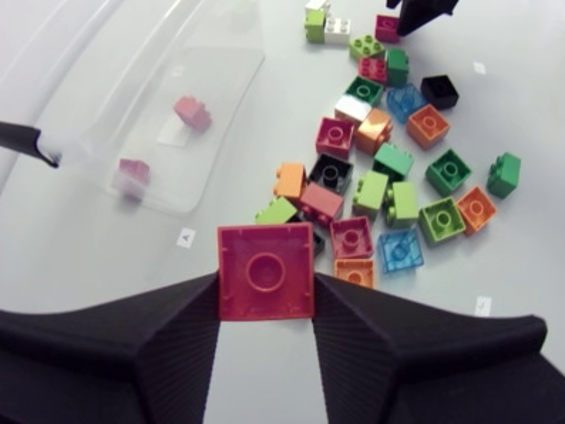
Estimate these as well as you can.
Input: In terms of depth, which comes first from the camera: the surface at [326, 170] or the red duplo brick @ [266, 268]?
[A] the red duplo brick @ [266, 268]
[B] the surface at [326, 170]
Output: A
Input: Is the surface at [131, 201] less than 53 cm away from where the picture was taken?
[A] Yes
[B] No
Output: A
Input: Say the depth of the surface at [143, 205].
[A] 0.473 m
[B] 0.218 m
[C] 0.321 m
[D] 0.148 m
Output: C
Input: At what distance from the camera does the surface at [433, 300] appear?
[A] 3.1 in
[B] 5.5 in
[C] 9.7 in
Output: C
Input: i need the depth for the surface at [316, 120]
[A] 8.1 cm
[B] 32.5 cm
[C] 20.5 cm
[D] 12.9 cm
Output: B
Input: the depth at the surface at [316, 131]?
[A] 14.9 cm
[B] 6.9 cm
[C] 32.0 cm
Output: C
